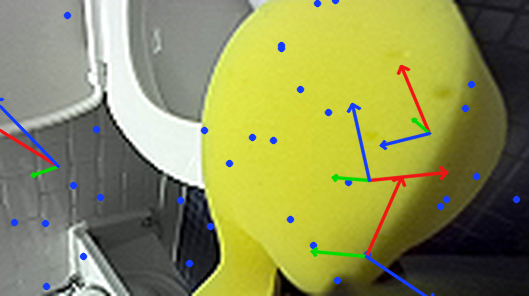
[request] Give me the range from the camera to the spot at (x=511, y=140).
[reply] 43.5cm
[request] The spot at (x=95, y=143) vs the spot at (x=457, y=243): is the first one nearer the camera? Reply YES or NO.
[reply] NO
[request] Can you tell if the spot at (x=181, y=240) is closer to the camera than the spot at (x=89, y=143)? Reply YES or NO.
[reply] NO
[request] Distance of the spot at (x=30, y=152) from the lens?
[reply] 73.6cm
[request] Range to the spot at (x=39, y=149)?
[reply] 75.0cm
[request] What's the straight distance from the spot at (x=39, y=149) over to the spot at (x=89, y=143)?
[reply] 12.5cm
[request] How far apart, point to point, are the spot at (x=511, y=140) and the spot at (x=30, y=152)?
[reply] 106.3cm
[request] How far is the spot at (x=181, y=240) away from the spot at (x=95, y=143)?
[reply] 65.1cm
